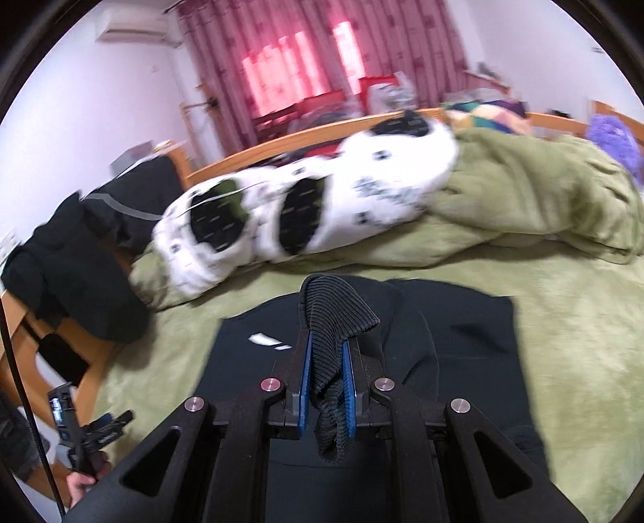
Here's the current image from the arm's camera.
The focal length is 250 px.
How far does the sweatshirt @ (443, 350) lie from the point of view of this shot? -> 32.5cm.
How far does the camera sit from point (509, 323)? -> 30.9cm.
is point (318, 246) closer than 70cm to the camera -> Yes.
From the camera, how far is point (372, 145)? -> 43.4cm.
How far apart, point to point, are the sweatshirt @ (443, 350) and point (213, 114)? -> 255.9cm.
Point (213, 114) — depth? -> 183.5cm.
